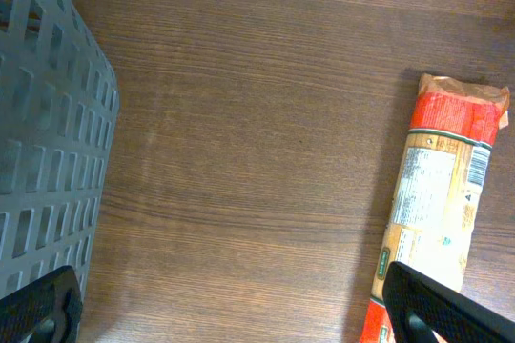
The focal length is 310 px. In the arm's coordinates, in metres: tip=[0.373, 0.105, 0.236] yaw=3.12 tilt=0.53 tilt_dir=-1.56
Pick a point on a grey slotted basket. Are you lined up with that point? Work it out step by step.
Grey slotted basket: pixel (24, 94)
Going straight down, the gripper lands at: (236, 219)
Offset right in the image ≈ -0.122 m
Offset up in the image ≈ 0.082 m
Image right, in the arm's axes = (cos(yaw), sin(yaw)) = (cos(3.12), sin(3.12)) = (-1.000, 0.022)
Image up, in the arm's axes = (-sin(yaw), cos(yaw)) = (-0.022, -1.000)
Move = offset right × image right + offset up × image up = -0.122 × (-1.000, 0.022) + 0.082 × (-0.022, -1.000) = (0.120, -0.085) m
Target = tip + move = (0.373, 0.105) + (0.120, -0.085) = (0.493, 0.020) m
Distance to move = √(0.120² + (-0.085)²) = 0.147 m
Lined up (within 0.02 m)? 0.147 ≥ 0.02, so no
